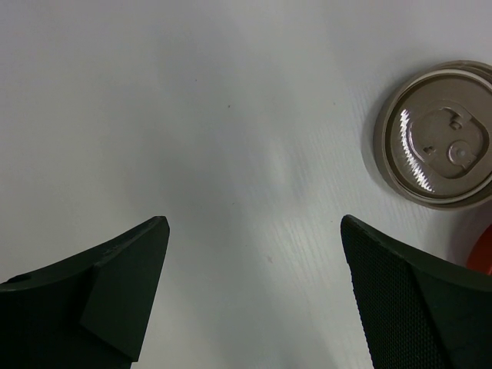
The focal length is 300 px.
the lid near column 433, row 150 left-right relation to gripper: right
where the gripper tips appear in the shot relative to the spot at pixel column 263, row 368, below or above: above
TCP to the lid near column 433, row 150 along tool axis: 10 cm
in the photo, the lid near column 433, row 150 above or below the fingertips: above
